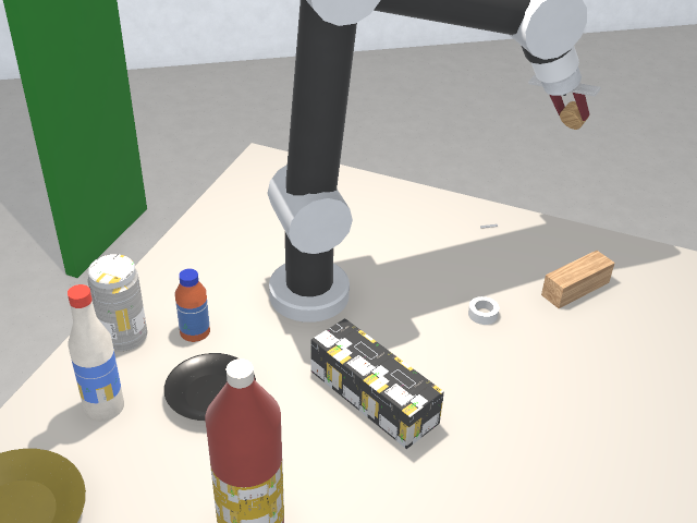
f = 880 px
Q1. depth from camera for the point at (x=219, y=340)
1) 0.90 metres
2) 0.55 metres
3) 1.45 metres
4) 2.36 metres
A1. 3

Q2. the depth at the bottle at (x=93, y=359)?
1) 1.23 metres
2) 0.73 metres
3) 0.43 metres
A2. 1

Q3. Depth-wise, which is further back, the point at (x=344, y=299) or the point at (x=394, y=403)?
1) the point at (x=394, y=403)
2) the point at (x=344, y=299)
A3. 2

